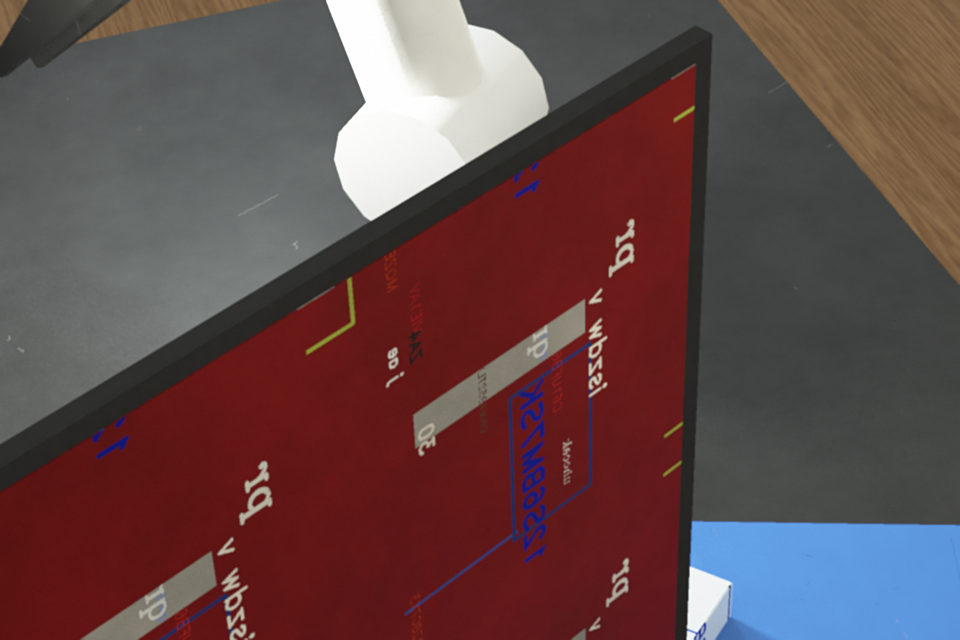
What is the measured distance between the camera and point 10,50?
1379mm

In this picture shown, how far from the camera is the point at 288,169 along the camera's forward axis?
150.4 centimetres

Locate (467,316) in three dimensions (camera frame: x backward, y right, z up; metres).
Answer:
(-0.734, -0.004, 0.001)

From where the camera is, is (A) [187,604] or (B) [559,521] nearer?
(A) [187,604]

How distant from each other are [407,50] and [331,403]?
21.40 inches

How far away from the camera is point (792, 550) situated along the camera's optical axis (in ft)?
3.98

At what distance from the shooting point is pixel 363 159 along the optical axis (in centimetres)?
125.2

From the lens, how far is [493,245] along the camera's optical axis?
72.7cm

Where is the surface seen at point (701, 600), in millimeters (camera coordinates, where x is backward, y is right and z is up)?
(-1149, 115, -146)

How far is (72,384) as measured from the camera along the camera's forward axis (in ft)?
4.39

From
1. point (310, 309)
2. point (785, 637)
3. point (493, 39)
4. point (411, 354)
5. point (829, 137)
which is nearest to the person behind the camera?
point (310, 309)

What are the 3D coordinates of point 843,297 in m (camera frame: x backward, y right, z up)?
(-1.380, 0.227, 0.014)

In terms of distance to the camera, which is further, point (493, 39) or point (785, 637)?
point (493, 39)

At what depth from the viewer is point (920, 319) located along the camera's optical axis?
1361 mm

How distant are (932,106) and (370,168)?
1.89 meters

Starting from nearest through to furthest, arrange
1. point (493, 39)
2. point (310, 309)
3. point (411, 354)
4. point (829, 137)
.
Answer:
1. point (310, 309)
2. point (411, 354)
3. point (493, 39)
4. point (829, 137)

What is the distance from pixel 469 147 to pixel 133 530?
23.47 inches

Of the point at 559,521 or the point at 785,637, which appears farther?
the point at 785,637

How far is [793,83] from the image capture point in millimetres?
3060

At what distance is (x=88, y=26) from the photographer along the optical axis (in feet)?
4.54

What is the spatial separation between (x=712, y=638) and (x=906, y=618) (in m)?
0.10

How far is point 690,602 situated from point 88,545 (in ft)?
1.82

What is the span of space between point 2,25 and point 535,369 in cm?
260.6
